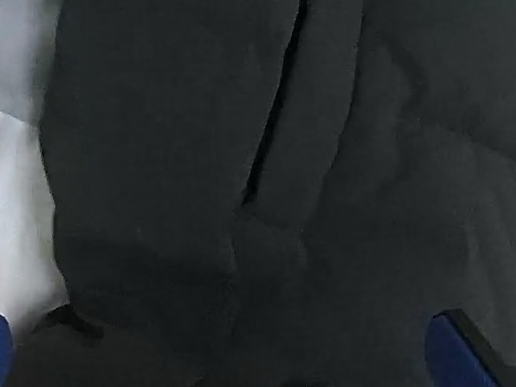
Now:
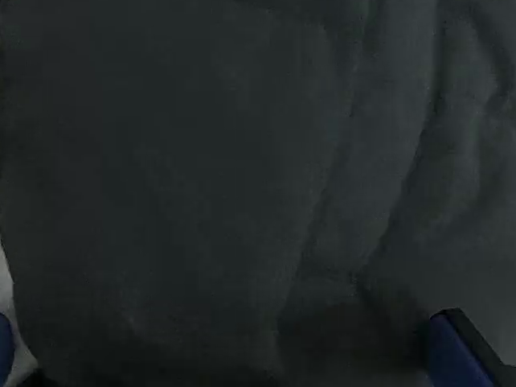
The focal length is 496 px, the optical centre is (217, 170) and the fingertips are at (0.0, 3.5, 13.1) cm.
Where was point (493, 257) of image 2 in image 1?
[420, 223]
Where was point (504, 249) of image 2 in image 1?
[430, 217]
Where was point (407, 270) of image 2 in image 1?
[340, 232]
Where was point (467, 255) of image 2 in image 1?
[395, 218]
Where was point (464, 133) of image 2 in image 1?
[384, 130]
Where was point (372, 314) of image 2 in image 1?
[315, 258]
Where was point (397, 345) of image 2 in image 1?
[338, 285]
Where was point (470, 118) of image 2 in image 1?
[389, 119]
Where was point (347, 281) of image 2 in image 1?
[292, 231]
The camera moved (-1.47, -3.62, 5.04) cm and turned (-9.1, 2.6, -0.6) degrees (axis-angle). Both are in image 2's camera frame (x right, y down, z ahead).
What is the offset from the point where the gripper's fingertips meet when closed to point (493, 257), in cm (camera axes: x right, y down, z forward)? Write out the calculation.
Same point in image 1: (420, 223)
Lens distortion: too large to triangulate
Depth ≈ 12.2 cm
Right of the camera ≈ 7.8 cm
Down from the camera ≈ 2.4 cm
From the fingertips = (right, down, depth) - fingertips = (7.8, 2.4, 12.2) - (0.0, 3.5, 13.1) = (7.8, -1.1, -0.9) cm
Would closing now pinch that exact spot? no
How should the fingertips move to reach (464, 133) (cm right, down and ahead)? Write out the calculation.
Same point in image 1: (384, 130)
Lens distortion: too large to triangulate
Depth ≈ 12.0 cm
Right of the camera ≈ 6.6 cm
Down from the camera ≈ -1.0 cm
From the fingertips = (right, down, depth) - fingertips = (6.6, -1.0, 12.0) - (0.0, 3.5, 13.1) = (6.6, -4.5, -1.1) cm
Would closing now pinch that exact spot? no
